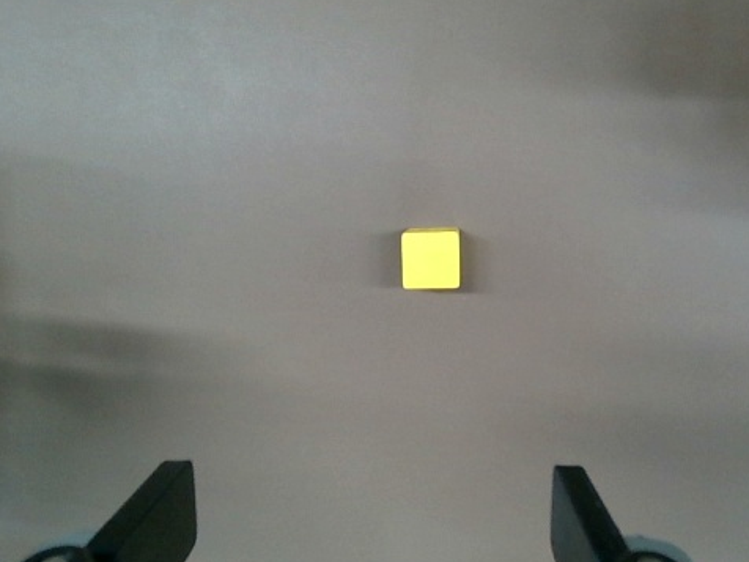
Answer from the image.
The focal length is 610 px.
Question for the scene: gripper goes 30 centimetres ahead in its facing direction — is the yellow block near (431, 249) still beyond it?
yes
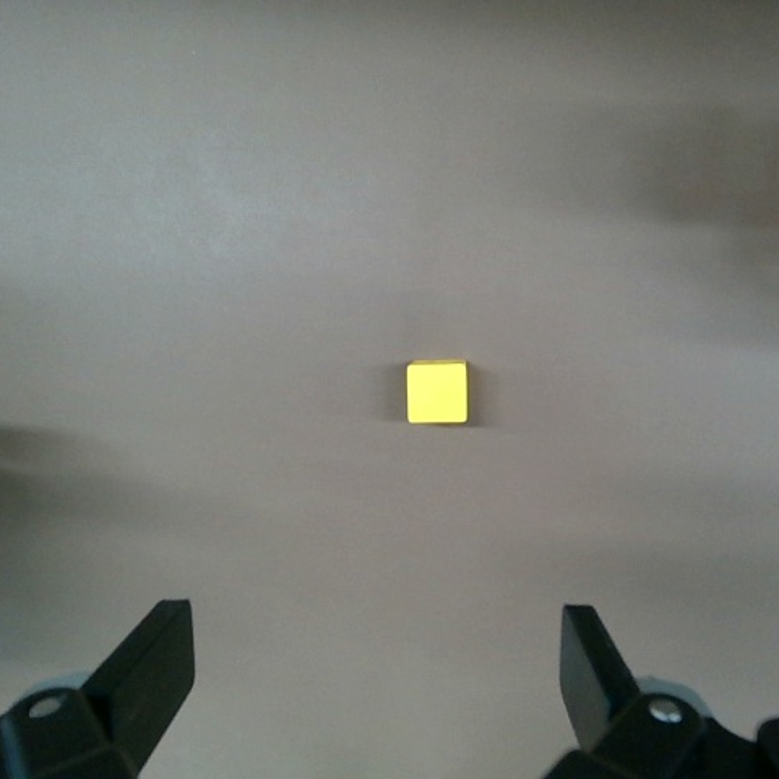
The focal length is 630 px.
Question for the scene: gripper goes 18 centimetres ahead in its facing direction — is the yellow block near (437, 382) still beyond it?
yes
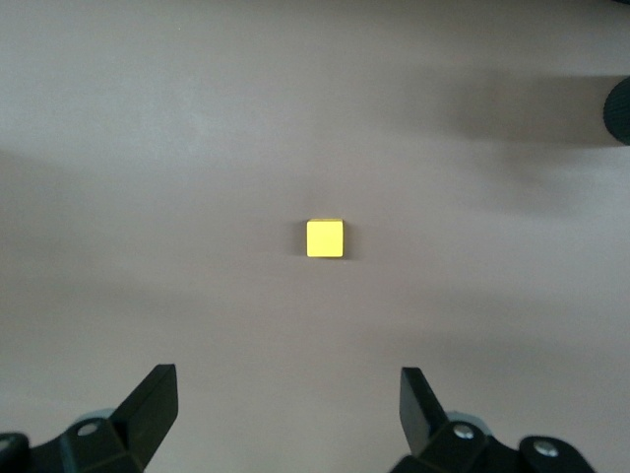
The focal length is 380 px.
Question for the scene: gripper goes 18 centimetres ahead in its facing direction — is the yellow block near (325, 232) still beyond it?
yes
